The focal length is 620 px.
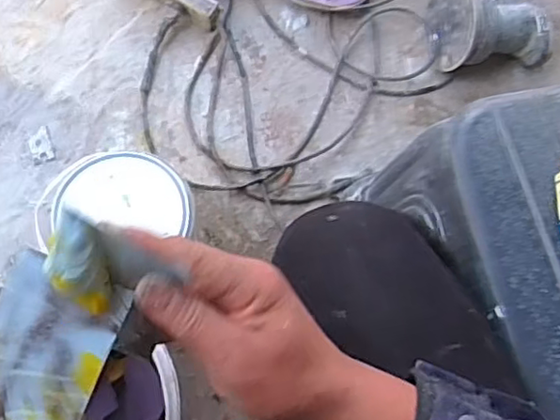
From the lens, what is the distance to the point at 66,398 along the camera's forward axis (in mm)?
362

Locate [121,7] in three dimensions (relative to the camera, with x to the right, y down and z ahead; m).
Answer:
(-0.255, -0.325, 0.973)

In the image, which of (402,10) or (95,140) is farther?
(402,10)

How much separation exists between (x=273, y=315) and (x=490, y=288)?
279 mm

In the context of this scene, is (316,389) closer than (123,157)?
Yes

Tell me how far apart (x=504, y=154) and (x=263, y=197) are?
0.383m

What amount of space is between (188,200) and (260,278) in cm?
36.8

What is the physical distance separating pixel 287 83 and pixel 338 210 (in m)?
0.491

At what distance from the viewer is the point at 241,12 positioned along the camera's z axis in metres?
0.988

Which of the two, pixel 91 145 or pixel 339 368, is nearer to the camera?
pixel 339 368

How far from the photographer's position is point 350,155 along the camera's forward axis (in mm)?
950

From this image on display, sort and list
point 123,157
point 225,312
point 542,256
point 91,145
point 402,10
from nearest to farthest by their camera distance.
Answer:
point 225,312 < point 542,256 < point 123,157 < point 91,145 < point 402,10

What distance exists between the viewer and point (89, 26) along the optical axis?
95.7 cm

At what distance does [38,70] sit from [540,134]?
28.02 inches

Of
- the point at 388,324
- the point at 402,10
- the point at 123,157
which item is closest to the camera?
the point at 388,324

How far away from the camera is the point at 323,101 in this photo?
0.955 m

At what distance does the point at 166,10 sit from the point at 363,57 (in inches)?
12.63

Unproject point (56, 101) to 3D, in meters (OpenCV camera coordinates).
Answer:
(-0.334, -0.164, 0.914)

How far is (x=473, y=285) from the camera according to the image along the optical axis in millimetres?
574

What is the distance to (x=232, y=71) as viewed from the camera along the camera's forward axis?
0.954 m

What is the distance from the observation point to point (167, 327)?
34.5cm

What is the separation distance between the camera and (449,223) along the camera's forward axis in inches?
23.61

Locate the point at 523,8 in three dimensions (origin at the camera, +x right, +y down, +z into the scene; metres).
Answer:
(0.380, -0.314, 0.954)
